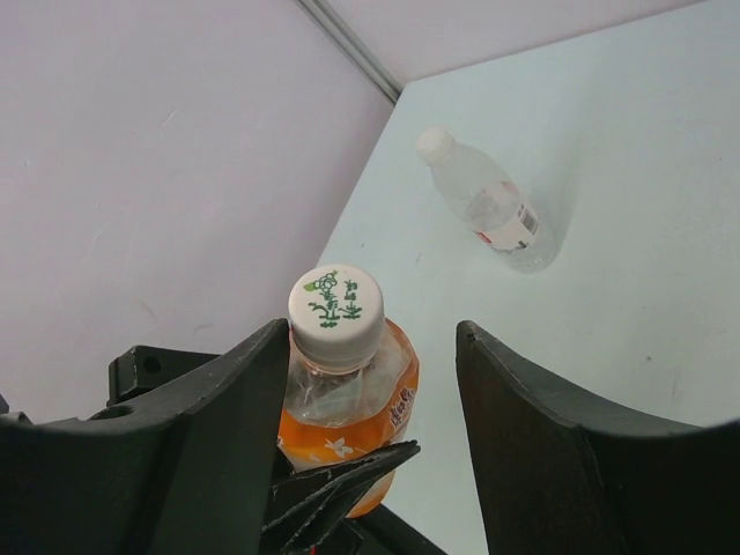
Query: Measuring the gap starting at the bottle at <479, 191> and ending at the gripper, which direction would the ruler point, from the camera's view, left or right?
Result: left
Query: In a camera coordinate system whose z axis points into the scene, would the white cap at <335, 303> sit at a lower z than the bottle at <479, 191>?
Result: yes
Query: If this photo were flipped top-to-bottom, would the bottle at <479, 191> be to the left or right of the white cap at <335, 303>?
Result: right
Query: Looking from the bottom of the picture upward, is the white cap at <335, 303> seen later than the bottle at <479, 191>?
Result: no
